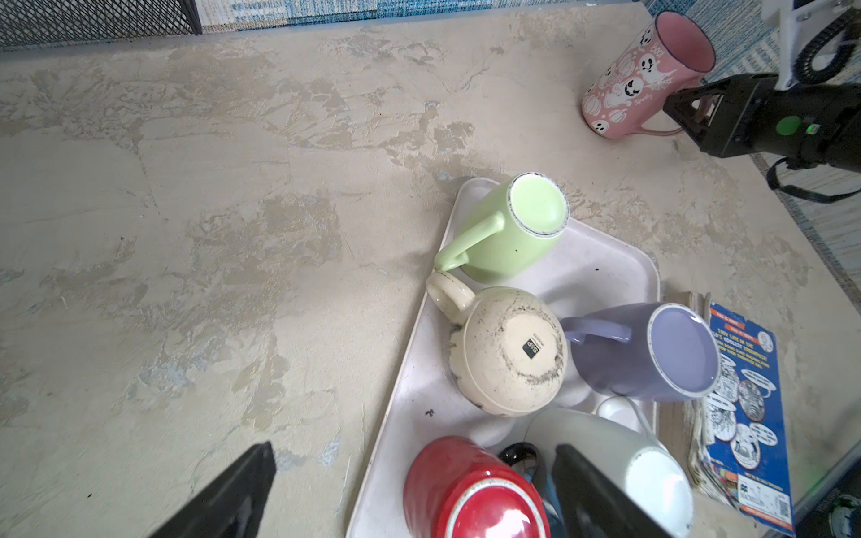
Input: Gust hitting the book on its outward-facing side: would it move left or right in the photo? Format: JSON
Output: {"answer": "left"}
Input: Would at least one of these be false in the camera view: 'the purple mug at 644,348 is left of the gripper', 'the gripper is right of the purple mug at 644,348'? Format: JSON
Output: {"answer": "yes"}
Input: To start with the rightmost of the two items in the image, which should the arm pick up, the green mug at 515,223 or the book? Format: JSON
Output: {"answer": "the book"}
